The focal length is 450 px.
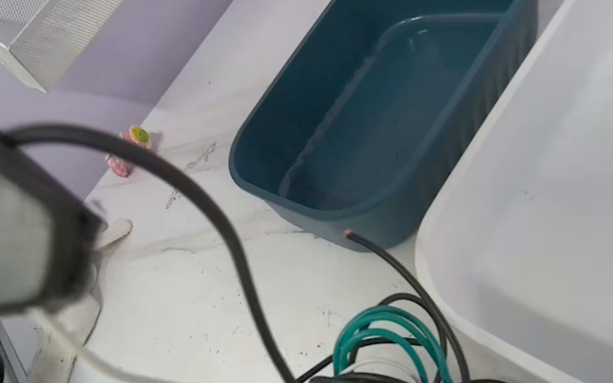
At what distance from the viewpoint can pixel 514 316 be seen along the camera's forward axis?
0.831 ft

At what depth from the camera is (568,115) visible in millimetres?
306

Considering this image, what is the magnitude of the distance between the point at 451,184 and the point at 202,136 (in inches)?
13.75

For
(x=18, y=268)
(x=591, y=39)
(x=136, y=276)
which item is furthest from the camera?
(x=136, y=276)

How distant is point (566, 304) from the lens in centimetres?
24.6

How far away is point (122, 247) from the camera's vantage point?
0.48 meters

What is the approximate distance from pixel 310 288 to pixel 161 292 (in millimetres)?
162

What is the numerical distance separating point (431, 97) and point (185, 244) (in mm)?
252

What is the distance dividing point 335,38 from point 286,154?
0.10 m

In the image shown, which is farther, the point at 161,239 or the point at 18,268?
the point at 161,239

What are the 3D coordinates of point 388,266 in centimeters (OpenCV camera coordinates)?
(5.5, 5.0, 31.2)

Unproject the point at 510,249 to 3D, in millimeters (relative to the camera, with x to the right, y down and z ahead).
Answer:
(120, 34, 277)

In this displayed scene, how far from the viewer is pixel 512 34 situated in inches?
12.02

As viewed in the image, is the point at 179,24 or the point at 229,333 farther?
the point at 179,24

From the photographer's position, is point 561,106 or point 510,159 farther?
point 561,106

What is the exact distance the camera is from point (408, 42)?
433mm

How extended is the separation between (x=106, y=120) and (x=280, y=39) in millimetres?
281

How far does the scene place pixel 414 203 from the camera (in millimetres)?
283

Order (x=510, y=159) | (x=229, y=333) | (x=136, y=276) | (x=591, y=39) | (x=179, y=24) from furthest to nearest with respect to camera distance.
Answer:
1. (x=179, y=24)
2. (x=136, y=276)
3. (x=229, y=333)
4. (x=591, y=39)
5. (x=510, y=159)

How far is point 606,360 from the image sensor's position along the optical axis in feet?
0.73

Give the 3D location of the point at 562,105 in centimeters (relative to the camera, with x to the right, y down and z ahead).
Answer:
(15.6, -4.7, 30.1)

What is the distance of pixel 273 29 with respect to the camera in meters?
0.58

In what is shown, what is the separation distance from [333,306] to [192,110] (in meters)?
0.35
